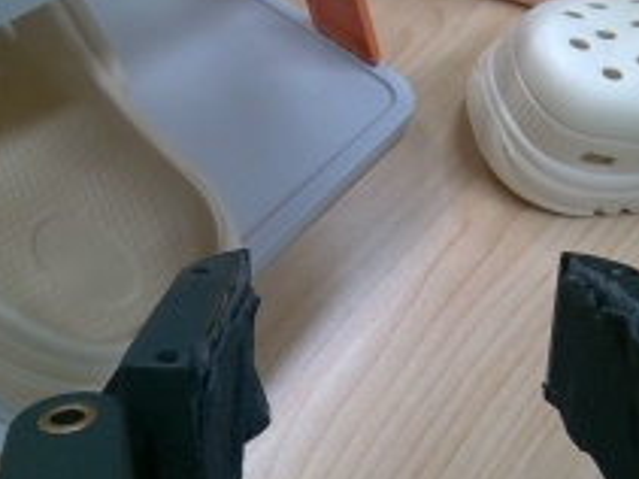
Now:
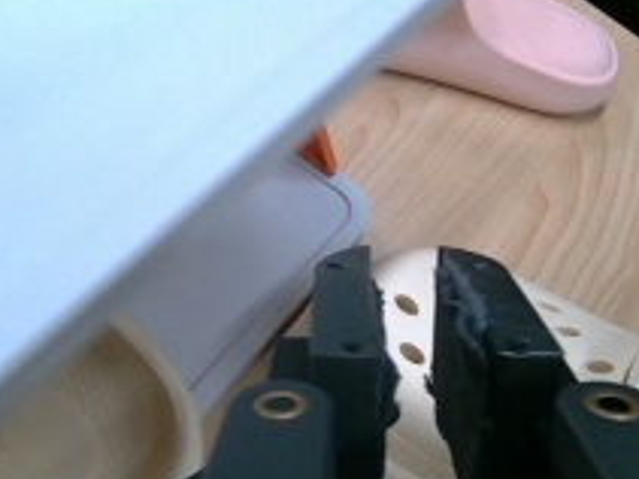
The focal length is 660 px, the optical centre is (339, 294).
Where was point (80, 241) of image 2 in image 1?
out of view
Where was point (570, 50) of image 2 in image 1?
out of view
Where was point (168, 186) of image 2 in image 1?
out of view
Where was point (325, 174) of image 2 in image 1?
[368, 64]
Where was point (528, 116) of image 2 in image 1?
hidden
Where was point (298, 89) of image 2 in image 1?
out of view
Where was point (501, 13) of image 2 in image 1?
out of view
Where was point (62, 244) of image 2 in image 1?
out of view
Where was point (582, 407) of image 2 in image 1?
on the gripper
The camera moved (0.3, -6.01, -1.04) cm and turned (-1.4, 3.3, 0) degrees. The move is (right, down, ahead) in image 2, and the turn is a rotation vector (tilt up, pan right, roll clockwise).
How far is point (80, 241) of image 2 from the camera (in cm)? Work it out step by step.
Match in image 1: out of view, so can't triangulate
Estimated depth ≈ 10.1 cm
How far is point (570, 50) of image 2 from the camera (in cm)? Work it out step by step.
Match in image 1: out of view, so can't triangulate
Estimated depth ≈ 40.3 cm
